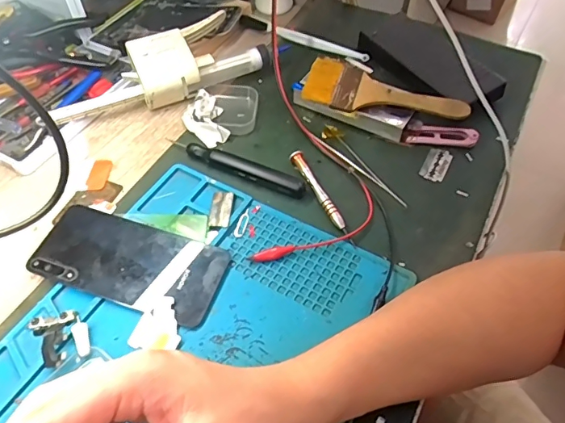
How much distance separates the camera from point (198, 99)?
0.500m

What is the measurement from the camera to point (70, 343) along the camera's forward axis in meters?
0.345

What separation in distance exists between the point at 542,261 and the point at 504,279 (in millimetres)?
36

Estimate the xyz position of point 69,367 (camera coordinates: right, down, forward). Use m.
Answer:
(-0.153, 0.112, 0.336)

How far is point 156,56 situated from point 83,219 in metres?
0.186

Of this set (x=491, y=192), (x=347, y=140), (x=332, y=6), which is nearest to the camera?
(x=491, y=192)

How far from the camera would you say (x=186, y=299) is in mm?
369

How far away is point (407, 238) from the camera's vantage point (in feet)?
1.337

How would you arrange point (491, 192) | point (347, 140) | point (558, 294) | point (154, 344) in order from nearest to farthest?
1. point (558, 294)
2. point (154, 344)
3. point (491, 192)
4. point (347, 140)

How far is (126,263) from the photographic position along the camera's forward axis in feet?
1.261

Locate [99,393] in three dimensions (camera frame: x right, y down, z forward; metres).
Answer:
(-0.081, 0.081, 0.209)

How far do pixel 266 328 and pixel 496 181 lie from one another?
0.258 m

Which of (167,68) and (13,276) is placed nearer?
(13,276)

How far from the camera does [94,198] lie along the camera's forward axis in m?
0.437

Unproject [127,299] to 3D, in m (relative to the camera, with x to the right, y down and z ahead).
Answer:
(-0.121, 0.069, 0.368)

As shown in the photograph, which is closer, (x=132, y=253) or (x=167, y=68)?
(x=132, y=253)

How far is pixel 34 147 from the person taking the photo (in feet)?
1.547

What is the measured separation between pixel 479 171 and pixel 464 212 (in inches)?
2.00

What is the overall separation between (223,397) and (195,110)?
0.331 meters

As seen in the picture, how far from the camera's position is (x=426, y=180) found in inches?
17.73

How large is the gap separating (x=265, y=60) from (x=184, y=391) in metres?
0.409

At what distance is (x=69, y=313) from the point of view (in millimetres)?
357

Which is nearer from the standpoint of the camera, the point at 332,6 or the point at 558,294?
the point at 558,294
